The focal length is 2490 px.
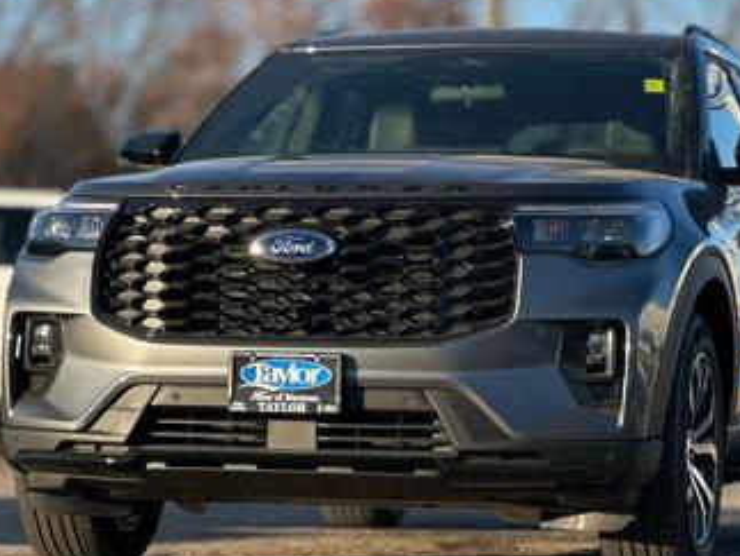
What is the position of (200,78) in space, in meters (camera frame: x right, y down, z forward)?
(-4.31, -5.07, 63.67)

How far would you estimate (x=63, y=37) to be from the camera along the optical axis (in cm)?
6235

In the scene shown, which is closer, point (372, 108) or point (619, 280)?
point (619, 280)

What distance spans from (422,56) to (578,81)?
638mm

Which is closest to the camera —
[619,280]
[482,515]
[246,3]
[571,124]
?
[619,280]

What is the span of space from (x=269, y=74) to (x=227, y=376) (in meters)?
2.31

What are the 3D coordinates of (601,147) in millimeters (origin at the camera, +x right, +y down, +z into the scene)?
(814, -459, 8751)

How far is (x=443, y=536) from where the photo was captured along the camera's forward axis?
33.3 ft

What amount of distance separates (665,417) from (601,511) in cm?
34

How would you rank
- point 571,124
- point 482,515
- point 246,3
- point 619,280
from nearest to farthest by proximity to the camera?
point 619,280
point 571,124
point 482,515
point 246,3

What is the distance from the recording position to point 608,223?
7457 millimetres

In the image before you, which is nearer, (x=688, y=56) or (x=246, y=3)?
(x=688, y=56)

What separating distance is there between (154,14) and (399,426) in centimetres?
5621

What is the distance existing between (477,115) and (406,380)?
1909 mm

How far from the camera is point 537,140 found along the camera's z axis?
8.80m

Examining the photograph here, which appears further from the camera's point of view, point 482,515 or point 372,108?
point 482,515

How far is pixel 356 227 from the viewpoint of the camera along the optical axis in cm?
743

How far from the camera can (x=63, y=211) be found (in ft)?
25.8

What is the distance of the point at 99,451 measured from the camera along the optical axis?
7.62m

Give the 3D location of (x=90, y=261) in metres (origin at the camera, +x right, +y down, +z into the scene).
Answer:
(-0.86, -0.05, 7.72)

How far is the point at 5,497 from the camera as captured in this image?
12.0m

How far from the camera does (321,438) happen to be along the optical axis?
7.36 m

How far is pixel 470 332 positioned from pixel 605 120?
1811 millimetres
